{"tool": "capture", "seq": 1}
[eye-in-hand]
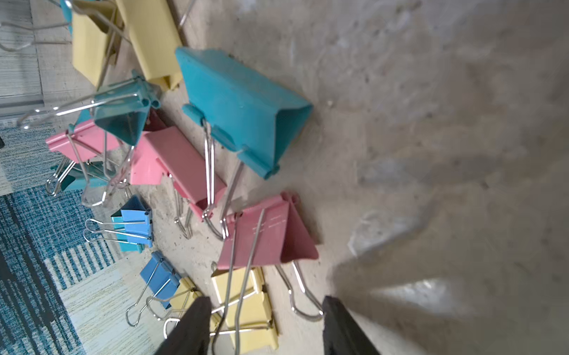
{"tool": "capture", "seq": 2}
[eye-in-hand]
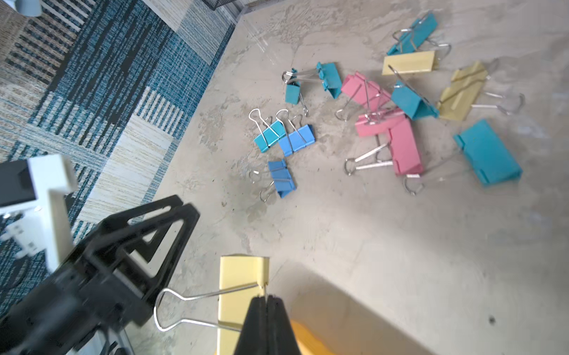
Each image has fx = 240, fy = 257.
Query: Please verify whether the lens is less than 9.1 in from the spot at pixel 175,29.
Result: No
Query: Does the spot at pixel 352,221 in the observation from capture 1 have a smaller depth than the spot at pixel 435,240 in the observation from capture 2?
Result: Yes
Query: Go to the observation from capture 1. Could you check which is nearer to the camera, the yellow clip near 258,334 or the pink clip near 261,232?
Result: The pink clip
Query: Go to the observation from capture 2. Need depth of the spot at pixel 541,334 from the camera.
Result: 7.0 in
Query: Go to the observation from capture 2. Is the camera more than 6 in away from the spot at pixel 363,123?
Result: Yes
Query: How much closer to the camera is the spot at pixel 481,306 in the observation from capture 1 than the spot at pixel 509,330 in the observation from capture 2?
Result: 4.5 in
